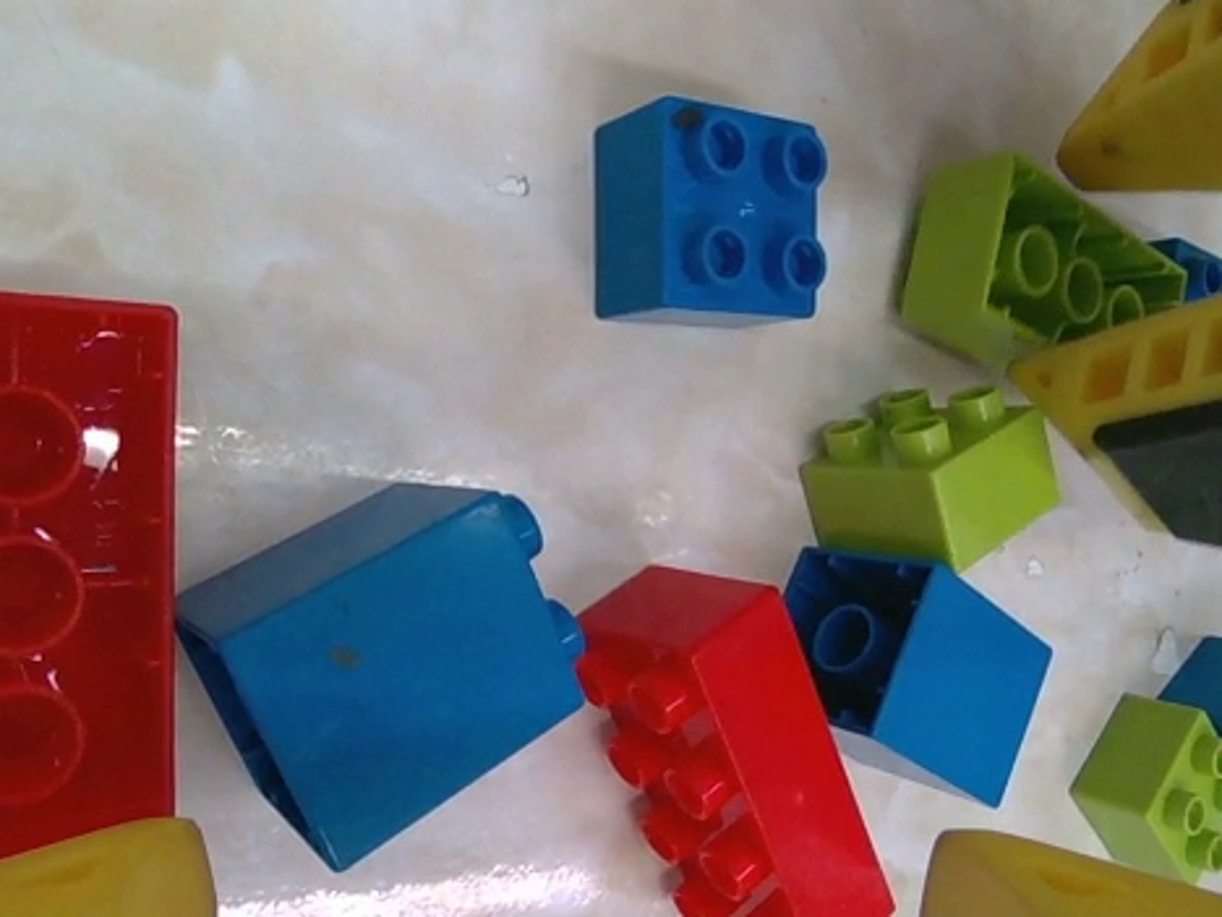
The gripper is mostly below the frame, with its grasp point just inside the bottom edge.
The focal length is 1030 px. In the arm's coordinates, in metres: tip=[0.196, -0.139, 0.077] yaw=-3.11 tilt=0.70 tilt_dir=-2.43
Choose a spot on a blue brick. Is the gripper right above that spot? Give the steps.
Blue brick: at (382, 664)
Spot straight below the gripper: (409, 780)
Error right in the picture ≈ -0.003 m
Error up in the picture ≈ 0.014 m
Picture right, in the arm's axes = (cos(yaw), sin(yaw)) = (cos(-3.11), sin(-3.11)) = (-1.000, -0.032)
Picture up, in the arm's axes = (-sin(yaw), cos(yaw)) = (0.032, -1.000)
Move = error right * picture right + error up * picture up = -0.003 * (-1.000, -0.032) + 0.014 * (0.032, -1.000) = (0.003, -0.014) m
Target = tip + move = (0.196, -0.139) + (0.003, -0.014) = (0.199, -0.153) m
Length of the move = sqrt(0.003^2 + (-0.014)^2) = 0.014 m
Lined up (within 0.02 m)? 0.014 < 0.02, so yes
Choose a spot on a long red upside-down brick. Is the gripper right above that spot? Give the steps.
Long red upside-down brick: at (3, 586)
Spot straight below the gripper: (409, 780)
Error right in the picture ≈ -0.041 m
Error up in the picture ≈ 0.024 m
Picture right, in the arm's axes = (cos(yaw), sin(yaw)) = (cos(-3.11), sin(-3.11)) = (-1.000, -0.032)
Picture up, in the arm's axes = (-sin(yaw), cos(yaw)) = (0.032, -1.000)
Move = error right * picture right + error up * picture up = -0.041 * (-1.000, -0.032) + 0.024 * (0.032, -1.000) = (0.042, -0.023) m
Target = tip + move = (0.196, -0.139) + (0.042, -0.023) = (0.238, -0.162) m
Length of the move = sqrt(0.042^2 + (-0.023)^2) = 0.048 m
Lined up (within 0.02 m)? 0.048 >= 0.02, so no
